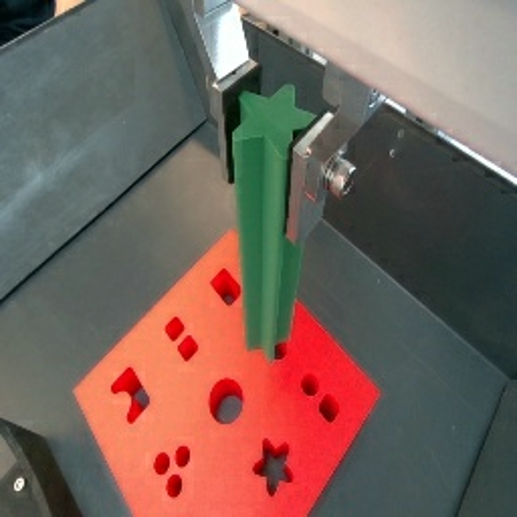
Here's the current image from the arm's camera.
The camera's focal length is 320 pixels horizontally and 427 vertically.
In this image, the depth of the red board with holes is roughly 31.8cm.
